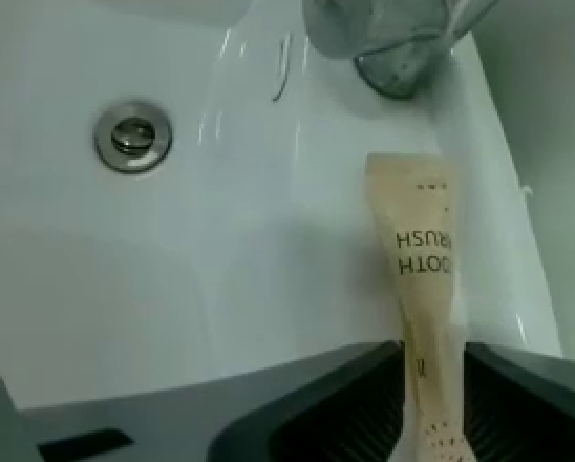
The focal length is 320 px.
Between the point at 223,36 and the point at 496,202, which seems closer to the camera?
the point at 496,202

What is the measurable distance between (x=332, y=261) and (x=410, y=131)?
88mm

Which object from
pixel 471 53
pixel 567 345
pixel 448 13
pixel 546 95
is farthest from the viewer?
pixel 546 95

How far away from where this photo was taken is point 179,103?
29.0cm

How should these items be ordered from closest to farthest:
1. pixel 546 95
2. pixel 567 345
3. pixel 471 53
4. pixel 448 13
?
pixel 448 13 → pixel 471 53 → pixel 567 345 → pixel 546 95

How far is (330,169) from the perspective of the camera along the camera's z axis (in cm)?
15.5

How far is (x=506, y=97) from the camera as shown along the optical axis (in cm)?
28.7

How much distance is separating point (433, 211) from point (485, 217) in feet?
0.104

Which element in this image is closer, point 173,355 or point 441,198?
point 441,198

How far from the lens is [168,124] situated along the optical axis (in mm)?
283

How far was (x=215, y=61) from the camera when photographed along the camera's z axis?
0.308 m

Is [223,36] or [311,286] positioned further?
[223,36]

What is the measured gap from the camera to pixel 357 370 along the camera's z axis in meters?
0.090

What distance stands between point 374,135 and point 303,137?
39mm

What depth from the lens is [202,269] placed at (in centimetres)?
23.4

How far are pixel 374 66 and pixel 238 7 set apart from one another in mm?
237

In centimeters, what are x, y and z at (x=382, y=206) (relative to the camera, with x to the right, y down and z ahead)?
(4.2, -1.1, 13.8)

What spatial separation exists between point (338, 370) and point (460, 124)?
0.483ft

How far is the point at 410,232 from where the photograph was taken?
12.9cm

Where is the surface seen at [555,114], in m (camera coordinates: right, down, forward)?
(0.265, -0.121, 0.230)

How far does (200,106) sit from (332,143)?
0.587 feet

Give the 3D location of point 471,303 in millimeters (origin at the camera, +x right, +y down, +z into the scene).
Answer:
(76, 34, 121)

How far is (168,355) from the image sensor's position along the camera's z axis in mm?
221
